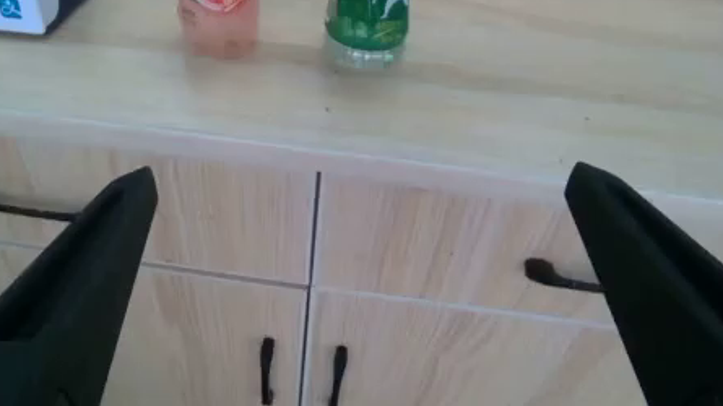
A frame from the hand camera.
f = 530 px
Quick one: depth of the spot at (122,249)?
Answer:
about 98 mm
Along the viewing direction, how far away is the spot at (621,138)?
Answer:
about 420 mm
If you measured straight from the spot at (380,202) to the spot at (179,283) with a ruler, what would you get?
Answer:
about 218 mm
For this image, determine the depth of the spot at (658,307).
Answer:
about 92 mm
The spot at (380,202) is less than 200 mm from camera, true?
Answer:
no
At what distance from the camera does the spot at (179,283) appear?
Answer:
about 475 mm
